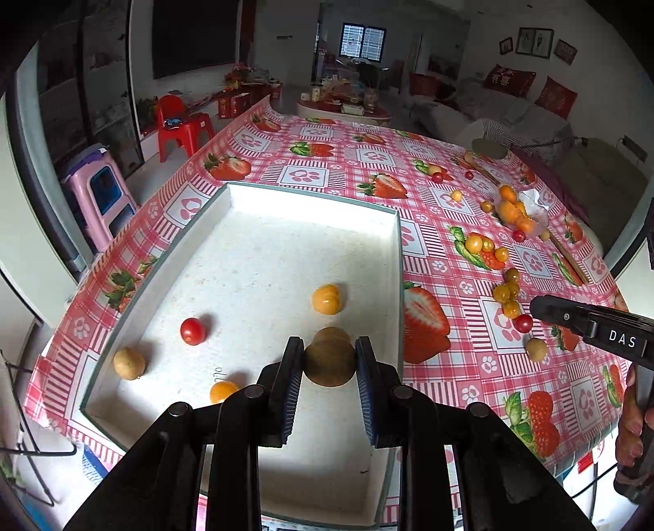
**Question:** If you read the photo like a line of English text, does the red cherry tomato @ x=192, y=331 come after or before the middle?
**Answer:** before

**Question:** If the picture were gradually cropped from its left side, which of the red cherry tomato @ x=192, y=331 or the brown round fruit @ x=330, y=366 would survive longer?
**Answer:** the brown round fruit

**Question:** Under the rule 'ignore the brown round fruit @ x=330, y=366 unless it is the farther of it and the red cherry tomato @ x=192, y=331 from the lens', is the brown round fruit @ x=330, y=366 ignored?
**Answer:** yes

